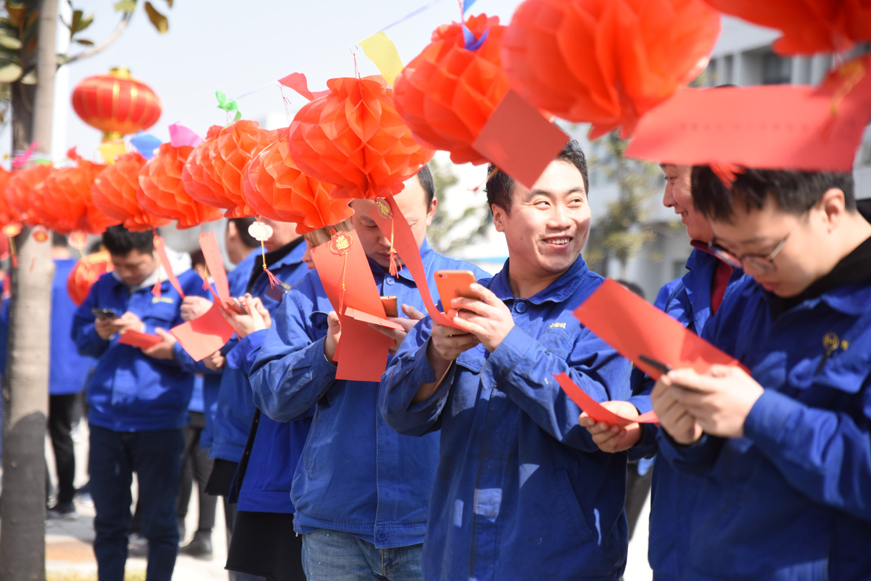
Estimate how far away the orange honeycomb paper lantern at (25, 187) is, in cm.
419.9
